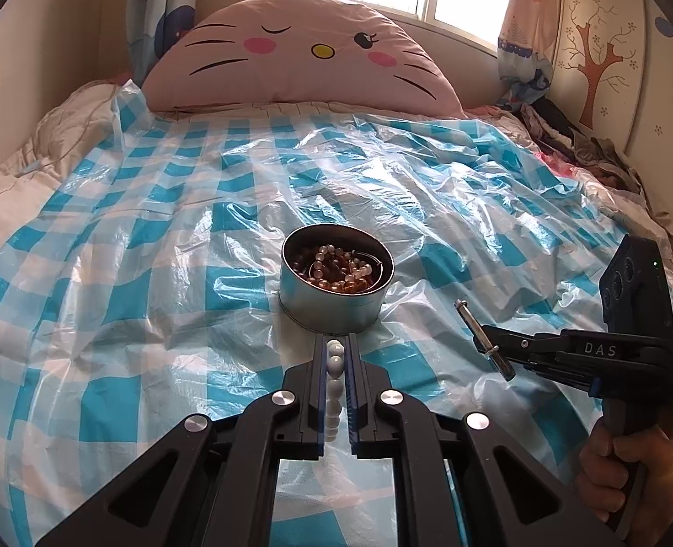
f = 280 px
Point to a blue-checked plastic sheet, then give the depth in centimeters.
(126, 294), 21.1 cm
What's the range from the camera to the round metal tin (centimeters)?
around 21.4 cm
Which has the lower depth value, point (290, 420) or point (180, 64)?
point (290, 420)
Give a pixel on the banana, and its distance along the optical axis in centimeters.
I don't see any banana in this image.
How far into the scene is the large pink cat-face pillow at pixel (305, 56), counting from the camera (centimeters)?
around 67.3 cm
